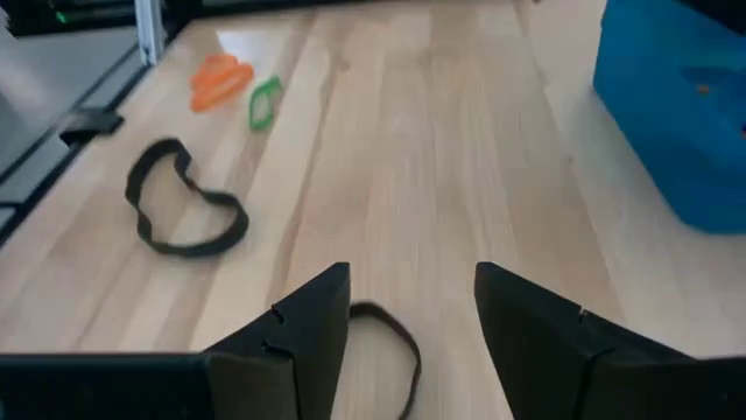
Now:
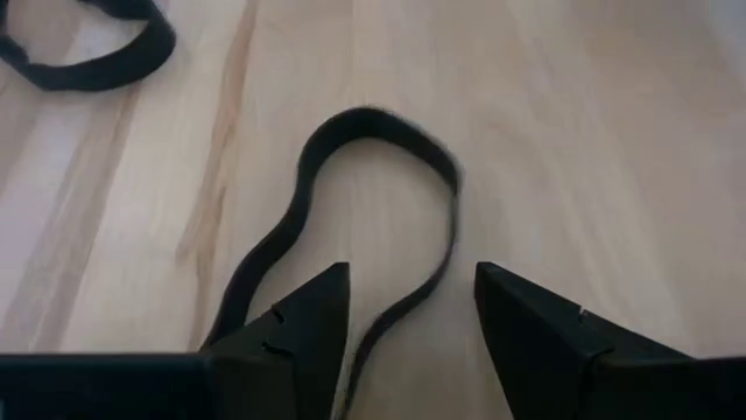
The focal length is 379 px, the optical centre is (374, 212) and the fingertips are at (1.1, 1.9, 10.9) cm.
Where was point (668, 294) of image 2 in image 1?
out of view
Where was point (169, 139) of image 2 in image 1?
[238, 298]
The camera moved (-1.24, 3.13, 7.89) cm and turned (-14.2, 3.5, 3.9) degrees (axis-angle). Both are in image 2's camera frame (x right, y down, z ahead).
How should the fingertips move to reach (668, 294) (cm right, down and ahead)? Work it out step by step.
Match in image 1: out of view, so can't triangulate
Depth by eye ≈ 10.8 cm
Right of the camera = (x - centre x) × depth / focal length = (668 - 374) × 10.8 / 379 = 8.4 cm
Down from the camera = (y - centre y) × depth / focal length = (294 - 212) × 10.8 / 379 = 2.3 cm
Offset = (right, down, depth) - fingertips = (8.4, 2.3, 10.8) - (1.1, 1.9, 10.9) = (7.3, 0.4, -0.1) cm
Would closing now pinch that exact spot? no
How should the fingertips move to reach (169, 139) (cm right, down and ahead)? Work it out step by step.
Match in image 1: (238, 298)
Lens distortion: small
With the camera's turn undone = (238, 298) rotated by (14.2, -3.5, -3.9) degrees = (218, 213)
Shift in y = 213 - 139 = 74 px
Pixels from centre = 213 - 212 = 1 px
Depth = (focal length × move down - pixels from centre × move ahead) / shift = (379 × 3.13 - 1 × 7.89) / 74 = (1186.27 - 7.89) / 74 = 1178.38 / 74 = 15.9 cm
Right of the camera = (x - centre x) × depth / focal length = (169 - 374) × 15.9 / 379 = -8.6 cm
Down from the camera = (y - centre y) × depth / focal length = (139 - 212) × 15.9 / 379 = -3.1 cm
Offset = (right, down, depth) - fingertips = (-8.6, -3.1, 15.9) - (1.1, 1.9, 10.9) = (-9.7, -5.0, 5.0) cm
Would closing now pinch that exact spot? no
